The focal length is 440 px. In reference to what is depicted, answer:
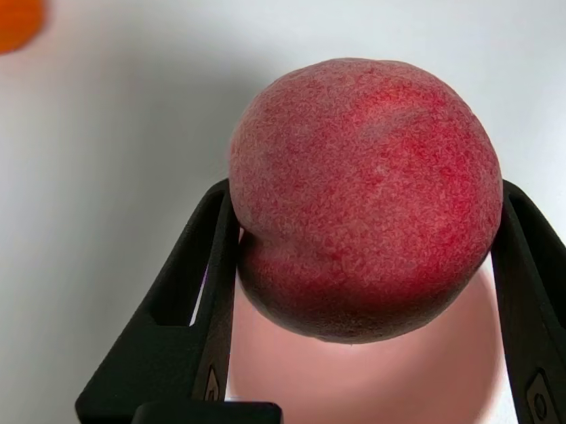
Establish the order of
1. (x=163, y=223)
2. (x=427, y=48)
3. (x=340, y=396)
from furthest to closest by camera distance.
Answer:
(x=427, y=48)
(x=163, y=223)
(x=340, y=396)

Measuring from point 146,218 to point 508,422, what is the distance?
0.292 meters

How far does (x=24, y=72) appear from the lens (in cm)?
30.1

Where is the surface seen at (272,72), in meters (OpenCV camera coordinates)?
(-0.007, -0.099, 0.314)

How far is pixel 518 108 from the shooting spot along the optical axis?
1.073 ft

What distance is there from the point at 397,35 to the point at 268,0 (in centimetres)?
9.8

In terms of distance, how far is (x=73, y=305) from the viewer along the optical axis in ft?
0.949

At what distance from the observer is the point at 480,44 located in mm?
329

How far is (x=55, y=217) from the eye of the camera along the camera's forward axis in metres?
0.294

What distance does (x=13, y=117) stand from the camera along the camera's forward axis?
11.72 inches

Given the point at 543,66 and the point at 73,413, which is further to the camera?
the point at 543,66

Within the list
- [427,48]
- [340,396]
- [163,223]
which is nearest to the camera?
[340,396]

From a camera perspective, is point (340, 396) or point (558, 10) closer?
point (340, 396)

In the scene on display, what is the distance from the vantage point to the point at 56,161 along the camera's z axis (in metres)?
0.297

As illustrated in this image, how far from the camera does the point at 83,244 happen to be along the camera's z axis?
0.293 metres

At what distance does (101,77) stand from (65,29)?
0.132 ft

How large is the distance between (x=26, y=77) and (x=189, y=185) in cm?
12.6

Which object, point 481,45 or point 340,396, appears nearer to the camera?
point 340,396

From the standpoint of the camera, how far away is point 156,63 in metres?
0.308

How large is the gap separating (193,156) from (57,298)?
12.4cm

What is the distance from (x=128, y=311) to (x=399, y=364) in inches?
6.98

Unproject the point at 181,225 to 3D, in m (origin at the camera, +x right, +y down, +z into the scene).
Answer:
(-0.067, 0.009, 0.299)

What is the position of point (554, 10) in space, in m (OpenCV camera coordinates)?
(0.221, -0.165, 0.338)
